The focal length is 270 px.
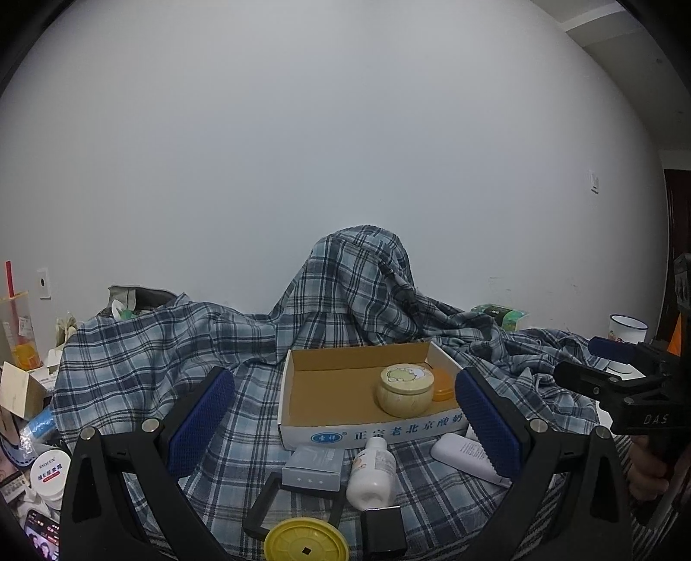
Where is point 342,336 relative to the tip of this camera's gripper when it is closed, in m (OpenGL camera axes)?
(-0.005, -0.042, -0.316)

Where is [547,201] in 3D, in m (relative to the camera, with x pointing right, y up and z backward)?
(0.689, 0.309, -0.675)

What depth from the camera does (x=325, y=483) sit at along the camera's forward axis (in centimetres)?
17.0

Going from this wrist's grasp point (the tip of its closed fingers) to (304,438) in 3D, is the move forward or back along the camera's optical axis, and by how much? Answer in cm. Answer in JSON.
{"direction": "forward", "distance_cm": 10.8}

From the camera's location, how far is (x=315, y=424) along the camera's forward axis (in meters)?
0.29

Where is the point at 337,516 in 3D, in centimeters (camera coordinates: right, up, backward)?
(-0.7, -17.7, -15.3)

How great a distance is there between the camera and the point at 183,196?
19.16 inches

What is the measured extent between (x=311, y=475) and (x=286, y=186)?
1.727ft

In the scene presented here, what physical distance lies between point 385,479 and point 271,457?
131 mm

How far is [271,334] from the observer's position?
1.436ft

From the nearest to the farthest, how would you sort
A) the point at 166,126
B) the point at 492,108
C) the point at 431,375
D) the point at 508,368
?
1. the point at 431,375
2. the point at 508,368
3. the point at 166,126
4. the point at 492,108

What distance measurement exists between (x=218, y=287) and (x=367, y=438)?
458 mm

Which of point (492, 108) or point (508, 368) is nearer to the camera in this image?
point (508, 368)

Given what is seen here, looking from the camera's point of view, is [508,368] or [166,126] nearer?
[508,368]

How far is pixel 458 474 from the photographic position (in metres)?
0.20

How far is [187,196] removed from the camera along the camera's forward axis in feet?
1.60

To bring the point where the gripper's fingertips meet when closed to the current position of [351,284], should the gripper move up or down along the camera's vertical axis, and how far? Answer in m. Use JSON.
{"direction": "up", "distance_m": 0.046}

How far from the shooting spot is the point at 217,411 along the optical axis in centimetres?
8.7

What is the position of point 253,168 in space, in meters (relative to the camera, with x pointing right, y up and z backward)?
(-0.200, 0.268, -0.508)

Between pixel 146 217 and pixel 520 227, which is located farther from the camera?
pixel 520 227

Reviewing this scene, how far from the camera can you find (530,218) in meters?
0.67

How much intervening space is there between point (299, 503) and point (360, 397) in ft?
0.61

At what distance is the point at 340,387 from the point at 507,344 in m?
0.32

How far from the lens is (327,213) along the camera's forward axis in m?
0.56

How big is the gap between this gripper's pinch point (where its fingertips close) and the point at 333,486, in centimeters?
12.6

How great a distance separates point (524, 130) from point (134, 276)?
3.951 feet

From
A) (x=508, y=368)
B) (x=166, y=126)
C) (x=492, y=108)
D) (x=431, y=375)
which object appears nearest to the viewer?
(x=431, y=375)
